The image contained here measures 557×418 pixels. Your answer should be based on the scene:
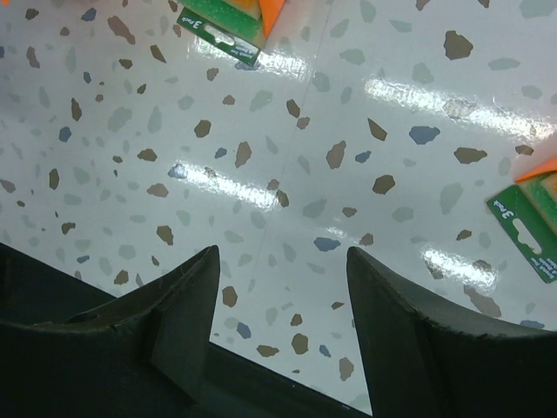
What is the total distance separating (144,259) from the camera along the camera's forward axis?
30.7cm

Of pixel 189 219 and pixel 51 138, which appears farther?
pixel 51 138

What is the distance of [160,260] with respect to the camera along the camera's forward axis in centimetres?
30.3

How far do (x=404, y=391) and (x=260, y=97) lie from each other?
221 millimetres

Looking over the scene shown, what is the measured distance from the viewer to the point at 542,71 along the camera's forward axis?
0.203 meters

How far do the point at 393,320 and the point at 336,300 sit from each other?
0.184 meters

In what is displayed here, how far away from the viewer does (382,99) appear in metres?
0.230

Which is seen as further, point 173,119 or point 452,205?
point 173,119

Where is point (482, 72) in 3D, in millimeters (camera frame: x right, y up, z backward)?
(123, 88, -211)

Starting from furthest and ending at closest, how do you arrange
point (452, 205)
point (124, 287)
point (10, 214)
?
1. point (10, 214)
2. point (124, 287)
3. point (452, 205)

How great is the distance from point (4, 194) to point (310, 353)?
0.337m

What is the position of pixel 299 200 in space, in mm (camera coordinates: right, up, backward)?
(11, 10, -258)

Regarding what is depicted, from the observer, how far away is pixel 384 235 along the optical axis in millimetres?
245

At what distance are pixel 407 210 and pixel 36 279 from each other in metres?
0.365

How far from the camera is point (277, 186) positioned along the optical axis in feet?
0.856

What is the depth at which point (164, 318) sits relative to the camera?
0.266 feet

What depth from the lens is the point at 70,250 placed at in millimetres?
330

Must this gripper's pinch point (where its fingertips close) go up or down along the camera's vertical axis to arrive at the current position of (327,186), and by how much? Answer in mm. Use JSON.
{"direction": "up", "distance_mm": 38}

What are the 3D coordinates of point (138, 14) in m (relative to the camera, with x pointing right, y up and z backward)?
(-0.116, 0.158, -0.267)

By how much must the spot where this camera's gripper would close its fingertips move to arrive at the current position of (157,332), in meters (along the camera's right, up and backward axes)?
(-0.028, -0.009, 0.072)

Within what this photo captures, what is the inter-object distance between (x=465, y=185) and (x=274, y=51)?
0.526 feet

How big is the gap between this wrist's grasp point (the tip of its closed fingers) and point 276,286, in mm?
133

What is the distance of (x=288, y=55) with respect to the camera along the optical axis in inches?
9.51

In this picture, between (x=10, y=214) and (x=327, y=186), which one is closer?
(x=327, y=186)

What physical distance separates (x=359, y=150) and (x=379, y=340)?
165mm

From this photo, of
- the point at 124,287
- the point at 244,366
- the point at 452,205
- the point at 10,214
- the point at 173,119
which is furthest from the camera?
the point at 10,214

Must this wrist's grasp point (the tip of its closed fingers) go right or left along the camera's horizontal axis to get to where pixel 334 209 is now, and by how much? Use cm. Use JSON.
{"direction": "right", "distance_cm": 3.7}
